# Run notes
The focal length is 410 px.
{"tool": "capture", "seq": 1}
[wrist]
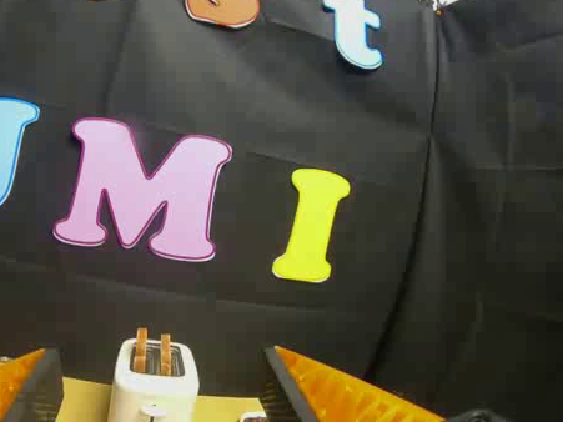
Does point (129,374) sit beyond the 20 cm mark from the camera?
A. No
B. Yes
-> B
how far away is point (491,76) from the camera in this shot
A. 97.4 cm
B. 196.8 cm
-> A
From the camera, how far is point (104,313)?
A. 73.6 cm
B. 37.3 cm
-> A
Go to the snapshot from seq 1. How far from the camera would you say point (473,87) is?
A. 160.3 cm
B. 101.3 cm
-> B
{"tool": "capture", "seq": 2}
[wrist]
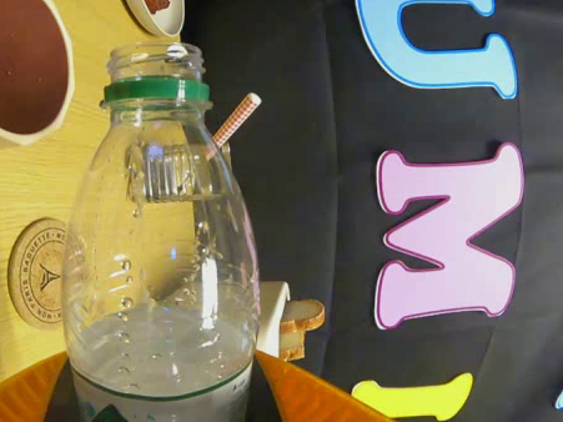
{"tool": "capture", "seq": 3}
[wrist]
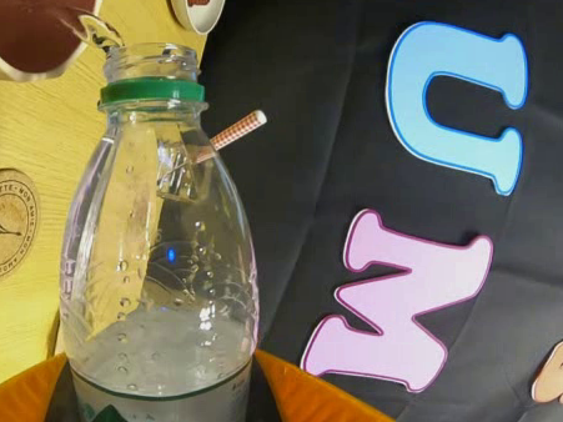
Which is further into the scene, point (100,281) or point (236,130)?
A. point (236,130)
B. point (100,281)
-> A
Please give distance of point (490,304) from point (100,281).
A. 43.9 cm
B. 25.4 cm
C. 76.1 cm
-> C
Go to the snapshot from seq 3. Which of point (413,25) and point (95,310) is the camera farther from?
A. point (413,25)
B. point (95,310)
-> A
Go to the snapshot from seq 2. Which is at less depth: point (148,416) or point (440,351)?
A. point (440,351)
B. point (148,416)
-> B
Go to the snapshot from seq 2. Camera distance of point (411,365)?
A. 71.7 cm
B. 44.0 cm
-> A
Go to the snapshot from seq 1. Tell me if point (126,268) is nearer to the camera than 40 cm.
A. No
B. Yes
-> A
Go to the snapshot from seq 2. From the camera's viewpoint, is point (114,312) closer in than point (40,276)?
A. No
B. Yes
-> B
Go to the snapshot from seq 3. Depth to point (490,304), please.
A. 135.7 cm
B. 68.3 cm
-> B
